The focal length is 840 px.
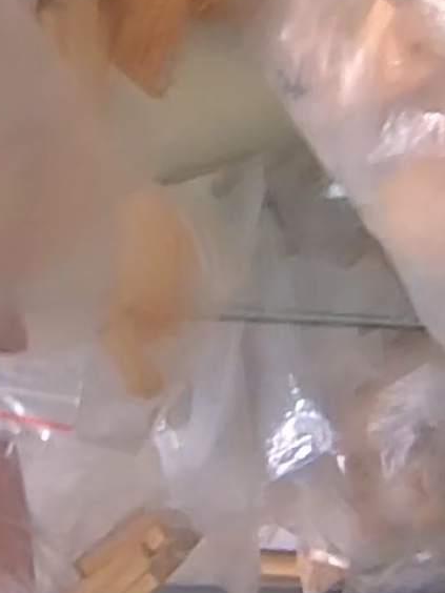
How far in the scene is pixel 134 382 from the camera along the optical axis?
377mm

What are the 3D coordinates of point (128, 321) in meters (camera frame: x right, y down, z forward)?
(-0.042, 0.012, 0.378)

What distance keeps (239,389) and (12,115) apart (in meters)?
0.440

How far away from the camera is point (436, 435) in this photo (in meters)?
0.722

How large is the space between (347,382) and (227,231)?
17.2 cm

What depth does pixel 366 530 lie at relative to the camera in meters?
0.767

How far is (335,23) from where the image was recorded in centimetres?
37.5

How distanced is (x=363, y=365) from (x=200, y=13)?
35.1cm

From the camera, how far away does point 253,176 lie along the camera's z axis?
2.564 feet

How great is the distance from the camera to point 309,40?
38.9cm

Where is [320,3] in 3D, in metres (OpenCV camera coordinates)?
(0.042, -0.127, 0.385)

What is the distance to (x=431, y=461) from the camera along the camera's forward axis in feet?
2.418

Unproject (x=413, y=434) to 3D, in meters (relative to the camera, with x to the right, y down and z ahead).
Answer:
(0.165, 0.121, 0.729)

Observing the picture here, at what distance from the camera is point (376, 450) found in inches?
29.33

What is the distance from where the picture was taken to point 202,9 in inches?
18.92
